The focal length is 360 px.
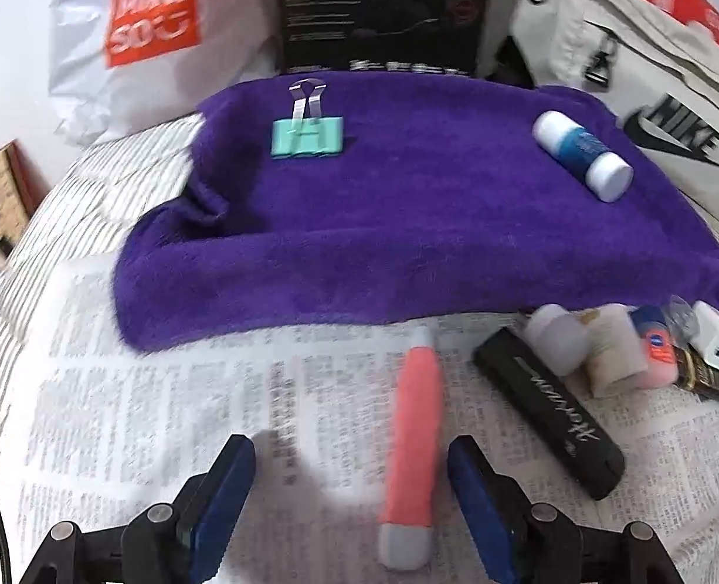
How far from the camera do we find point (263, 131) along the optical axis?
238 millimetres

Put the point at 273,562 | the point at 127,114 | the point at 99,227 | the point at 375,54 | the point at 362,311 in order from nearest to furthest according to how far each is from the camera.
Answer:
the point at 273,562 → the point at 362,311 → the point at 99,227 → the point at 127,114 → the point at 375,54

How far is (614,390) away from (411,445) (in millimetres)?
91

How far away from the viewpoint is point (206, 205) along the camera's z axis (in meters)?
0.153

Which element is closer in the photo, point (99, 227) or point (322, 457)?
point (322, 457)

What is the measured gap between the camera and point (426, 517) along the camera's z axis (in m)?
0.093

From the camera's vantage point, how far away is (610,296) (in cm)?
15.1

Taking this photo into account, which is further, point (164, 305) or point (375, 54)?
point (375, 54)

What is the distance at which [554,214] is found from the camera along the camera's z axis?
0.643 feet

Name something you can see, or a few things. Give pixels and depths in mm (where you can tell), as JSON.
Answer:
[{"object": "purple fleece towel", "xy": [416, 223]}, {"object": "coral-pink plastic tube", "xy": [414, 452], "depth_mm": 106}]

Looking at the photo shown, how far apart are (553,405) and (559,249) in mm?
62

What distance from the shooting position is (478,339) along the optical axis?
0.479ft

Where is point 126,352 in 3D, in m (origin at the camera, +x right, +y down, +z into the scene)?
(-0.105, 0.024, 0.137)

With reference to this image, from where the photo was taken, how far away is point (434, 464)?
0.105 metres

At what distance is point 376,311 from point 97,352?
0.132m

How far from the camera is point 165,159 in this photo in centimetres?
24.7

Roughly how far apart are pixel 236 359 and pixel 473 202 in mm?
151

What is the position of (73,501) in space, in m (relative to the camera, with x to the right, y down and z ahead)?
(-0.117, 0.079, 0.092)
